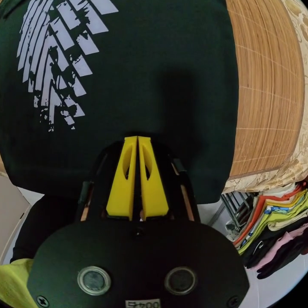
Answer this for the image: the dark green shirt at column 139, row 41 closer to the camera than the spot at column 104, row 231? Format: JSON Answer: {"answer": false}
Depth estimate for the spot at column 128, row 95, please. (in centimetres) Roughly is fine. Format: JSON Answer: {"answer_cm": 13}
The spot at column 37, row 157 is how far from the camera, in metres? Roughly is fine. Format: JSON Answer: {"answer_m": 0.17}
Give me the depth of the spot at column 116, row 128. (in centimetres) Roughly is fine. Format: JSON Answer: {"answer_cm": 15}
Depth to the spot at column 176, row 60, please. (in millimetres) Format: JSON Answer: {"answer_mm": 114}
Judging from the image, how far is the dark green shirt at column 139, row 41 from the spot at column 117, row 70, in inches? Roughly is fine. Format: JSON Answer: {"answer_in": 2}
